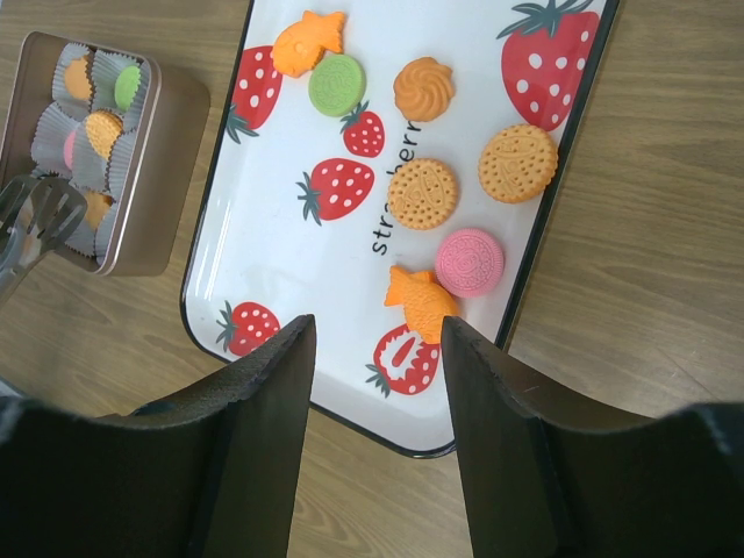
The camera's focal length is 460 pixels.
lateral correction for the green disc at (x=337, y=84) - Left by 2.8 centimetres
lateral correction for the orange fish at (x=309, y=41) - Left by 4.8 centimetres
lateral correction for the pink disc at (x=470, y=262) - Right by 6.0 centimetres
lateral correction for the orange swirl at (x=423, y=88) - Right by 3.2 centimetres
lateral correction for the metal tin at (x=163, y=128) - Left by 17.0 centimetres
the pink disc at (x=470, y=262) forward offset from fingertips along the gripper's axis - 11.0 centimetres
